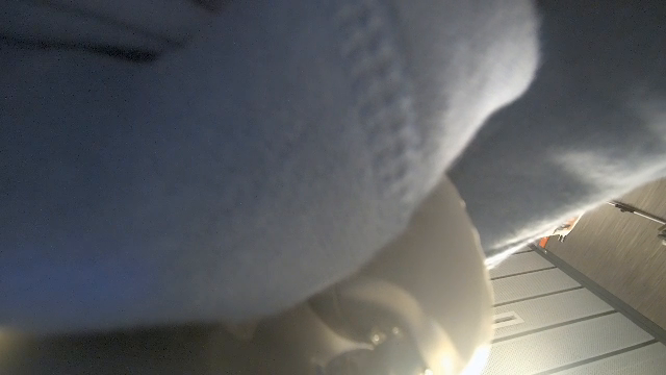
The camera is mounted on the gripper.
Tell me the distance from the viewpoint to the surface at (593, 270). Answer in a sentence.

The distance from the camera to the surface at (593, 270) is 1.75 metres.

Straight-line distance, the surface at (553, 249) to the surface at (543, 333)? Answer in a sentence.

The Euclidean distance from the surface at (553, 249) to the surface at (543, 333) measures 0.83 metres.

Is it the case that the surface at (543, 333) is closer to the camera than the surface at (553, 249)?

Yes.

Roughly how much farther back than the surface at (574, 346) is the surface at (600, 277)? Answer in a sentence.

From the camera, the surface at (600, 277) is more distant than the surface at (574, 346) by 0.29 metres.

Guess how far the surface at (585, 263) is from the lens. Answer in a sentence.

The image puts the surface at (585, 263) at a depth of 1.79 metres.

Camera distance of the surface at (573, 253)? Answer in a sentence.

Measured from the camera, the surface at (573, 253) is 1.85 metres away.

